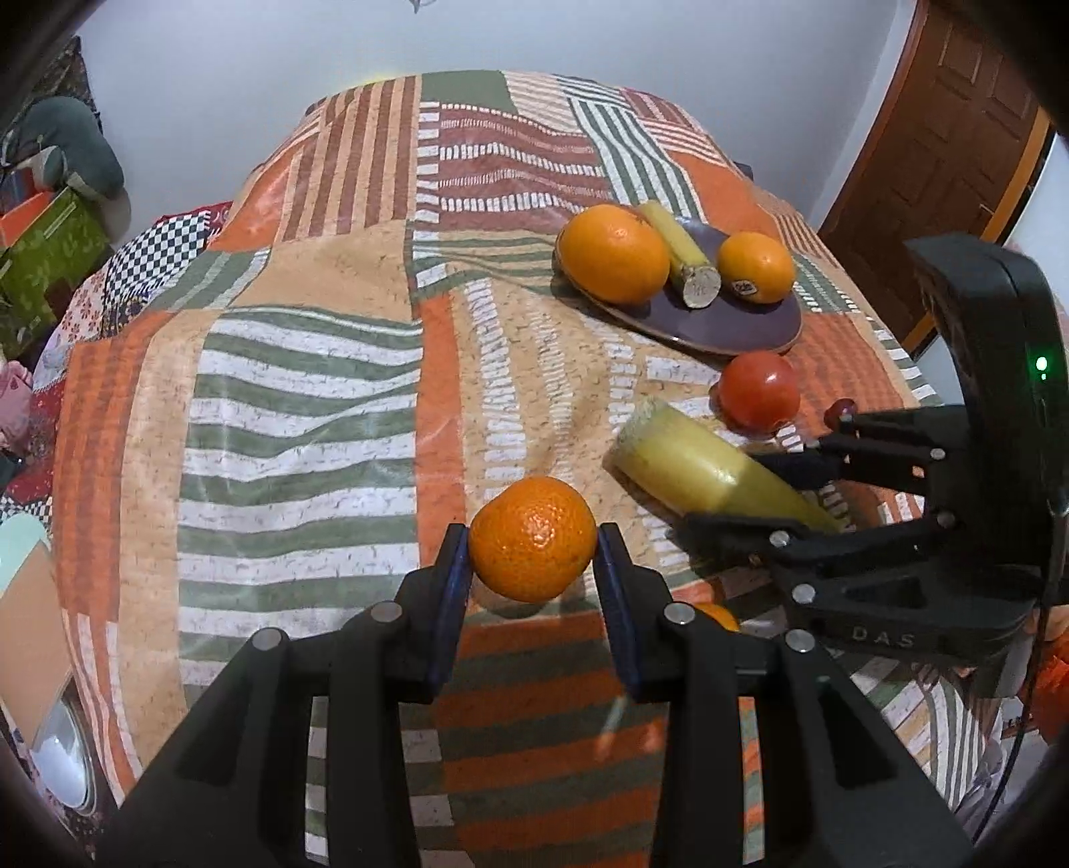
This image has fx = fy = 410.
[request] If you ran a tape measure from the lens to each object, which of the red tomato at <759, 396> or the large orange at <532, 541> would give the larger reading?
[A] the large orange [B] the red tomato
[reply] B
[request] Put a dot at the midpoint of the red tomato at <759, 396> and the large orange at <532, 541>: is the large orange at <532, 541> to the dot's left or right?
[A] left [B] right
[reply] A
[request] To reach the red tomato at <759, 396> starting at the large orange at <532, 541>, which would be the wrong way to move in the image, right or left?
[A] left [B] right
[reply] A
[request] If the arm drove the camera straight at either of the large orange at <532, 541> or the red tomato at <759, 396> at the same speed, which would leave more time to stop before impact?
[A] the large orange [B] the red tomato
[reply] B
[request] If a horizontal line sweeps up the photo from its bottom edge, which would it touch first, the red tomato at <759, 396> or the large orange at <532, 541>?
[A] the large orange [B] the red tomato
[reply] A
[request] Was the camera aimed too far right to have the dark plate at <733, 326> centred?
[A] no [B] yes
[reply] A
